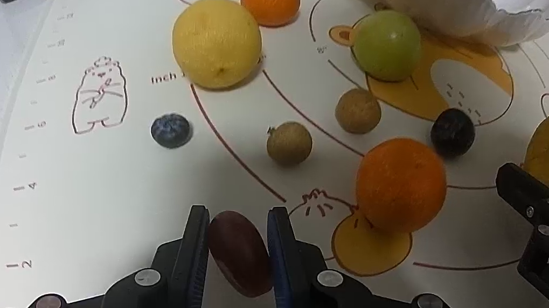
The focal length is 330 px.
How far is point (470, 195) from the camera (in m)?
0.15
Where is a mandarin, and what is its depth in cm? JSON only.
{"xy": [270, 0], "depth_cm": 23.5}
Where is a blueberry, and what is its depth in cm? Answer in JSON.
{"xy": [171, 130], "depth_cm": 17.6}
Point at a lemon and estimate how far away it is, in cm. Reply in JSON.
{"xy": [216, 43], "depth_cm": 17.5}
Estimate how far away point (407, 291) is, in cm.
12.7
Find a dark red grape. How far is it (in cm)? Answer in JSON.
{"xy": [242, 259], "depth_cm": 10.6}
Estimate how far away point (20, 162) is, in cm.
18.1
